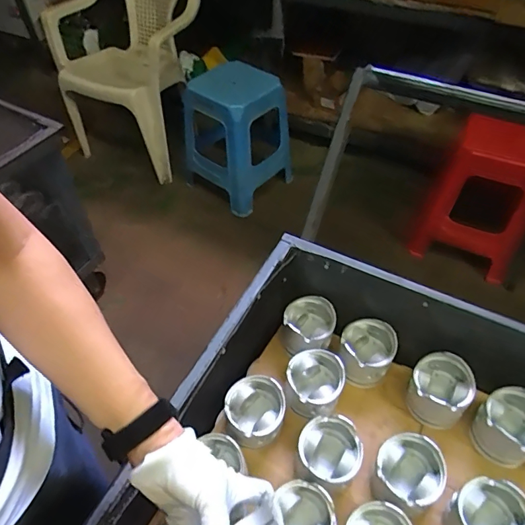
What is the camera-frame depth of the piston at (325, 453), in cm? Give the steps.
Edges: (331, 415), (331, 491)
Actual span across the view ≈ 11.7 cm
Span in the image = 491 - 415 = 76 px
Focal length ≈ 420 px
Distance = focal length * actual span / span in the image = 420 * 11.7 / 76 = 64.7 cm
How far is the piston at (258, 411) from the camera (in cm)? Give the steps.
Edges: (255, 374), (255, 448)
Actual span across the view ≈ 11.7 cm
Span in the image = 448 - 374 = 74 px
Distance = focal length * actual span / span in the image = 420 * 11.7 / 74 = 66.4 cm
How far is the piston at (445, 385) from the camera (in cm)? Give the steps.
Edges: (440, 351), (440, 429)
Actual span across the view ≈ 13.2 cm
Span in the image = 429 - 351 = 78 px
Distance = focal length * actual span / span in the image = 420 * 13.2 / 78 = 71.1 cm
